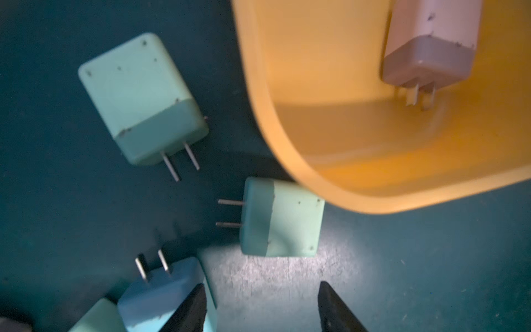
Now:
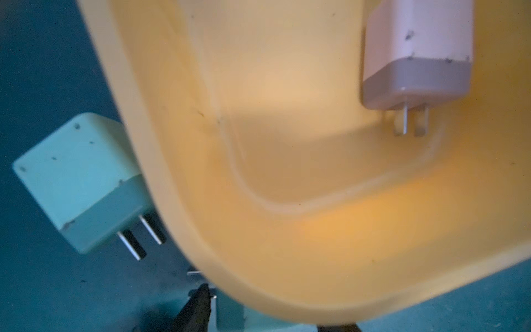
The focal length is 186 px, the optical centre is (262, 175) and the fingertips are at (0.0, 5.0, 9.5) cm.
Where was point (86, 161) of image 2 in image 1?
[148, 76]
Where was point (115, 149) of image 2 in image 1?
[173, 71]
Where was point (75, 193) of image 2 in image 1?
[134, 104]
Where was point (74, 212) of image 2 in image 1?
[131, 121]
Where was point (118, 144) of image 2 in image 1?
[175, 68]
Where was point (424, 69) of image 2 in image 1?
[439, 48]
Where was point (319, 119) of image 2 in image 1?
[344, 86]
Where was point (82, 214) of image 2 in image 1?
[138, 123]
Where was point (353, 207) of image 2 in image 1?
[365, 164]
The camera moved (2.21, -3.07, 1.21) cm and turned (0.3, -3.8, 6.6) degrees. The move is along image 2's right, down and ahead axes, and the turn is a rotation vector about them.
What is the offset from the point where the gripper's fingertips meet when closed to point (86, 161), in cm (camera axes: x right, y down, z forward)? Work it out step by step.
Same point in image 1: (148, 76)
Lens distortion: small
Without the rotation = (148, 76) rotated by (-0.3, 3.8, -6.6) degrees = (155, 94)
Parallax in x = 155 − 86 = 69 px
Pixels from centre = 155 − 262 = -107 px
Depth = (focal length × move right − pixels from centre × move ahead) / parallax = (186 × 2.21 − (-107) × 1.21) / 69 = (411.06 − (-129.47)) / 69 = 540.53 / 69 = 7.8 cm
Right of the camera = (x − centre x) × depth / focal length = (86 − 262) × 7.8 / 186 = -7.4 cm
Down from the camera = (y − centre y) × depth / focal length = (161 − 175) × 7.8 / 186 = -0.6 cm
Offset = (right, down, depth) − fingertips = (-7.4, -0.6, 7.8) − (0.0, 5.0, 9.5) = (-7.4, -5.6, -1.7) cm
If I closed now, would that point be between the fingertips? no
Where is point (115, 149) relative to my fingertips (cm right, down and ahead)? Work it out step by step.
Same point in image 1: (173, 71)
Lens distortion: small, but non-square pixels can throw off triangulation
Depth by eye ≈ 8.0 cm
Right of the camera = (x − centre x) × depth / focal length = (115 − 262) × 8.0 / 186 = -6.3 cm
Down from the camera = (y − centre y) × depth / focal length = (149 − 175) × 8.0 / 186 = -1.1 cm
Offset = (right, down, depth) − fingertips = (-6.3, -1.1, 8.0) − (0.0, 5.0, 9.5) = (-6.3, -6.1, -1.5) cm
If I closed now, would that point be between the fingertips? no
